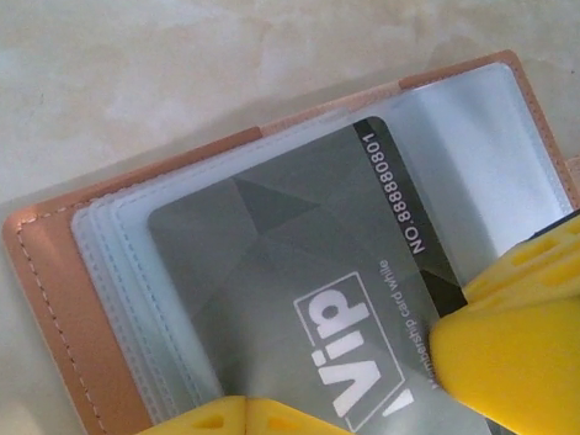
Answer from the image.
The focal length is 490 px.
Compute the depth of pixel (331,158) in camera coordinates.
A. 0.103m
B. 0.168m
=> A
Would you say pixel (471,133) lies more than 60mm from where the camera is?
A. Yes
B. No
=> A
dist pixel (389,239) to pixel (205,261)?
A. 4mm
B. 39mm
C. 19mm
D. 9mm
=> B
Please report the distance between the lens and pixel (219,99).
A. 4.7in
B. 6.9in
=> A
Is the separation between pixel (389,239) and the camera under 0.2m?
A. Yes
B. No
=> A
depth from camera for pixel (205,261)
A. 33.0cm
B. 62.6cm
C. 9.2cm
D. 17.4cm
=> C
